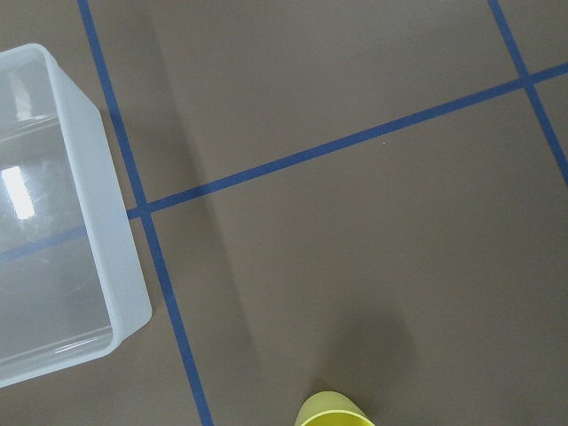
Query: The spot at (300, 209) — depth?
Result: 40 cm.
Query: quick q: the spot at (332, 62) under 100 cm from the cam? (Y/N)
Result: Y.
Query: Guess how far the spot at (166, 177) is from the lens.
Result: 40 cm.
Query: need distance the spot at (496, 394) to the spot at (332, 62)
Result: 35 cm.
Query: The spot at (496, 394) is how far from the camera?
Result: 37 cm.
